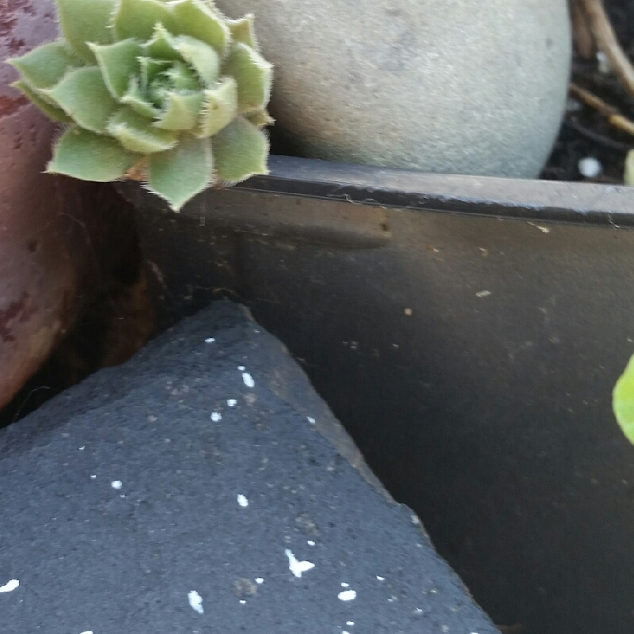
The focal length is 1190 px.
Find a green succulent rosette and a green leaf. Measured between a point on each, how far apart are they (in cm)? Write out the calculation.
Green succulent rosette: at (151, 86), depth ~ 14.8 cm
Green leaf: at (89, 157), depth ~ 15.2 cm
Offset across the image ~ 1.2 cm
Depth offset = 15.2 - 14.8 = 0.4 cm
Straight-line distance = sqrt(offset across the image**2 + depth offset**2) = sqrt(1.2**2 + 0.4**2) = 1.3 cm
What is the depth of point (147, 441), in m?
0.155
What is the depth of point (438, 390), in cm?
17.1
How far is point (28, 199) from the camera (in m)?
0.182
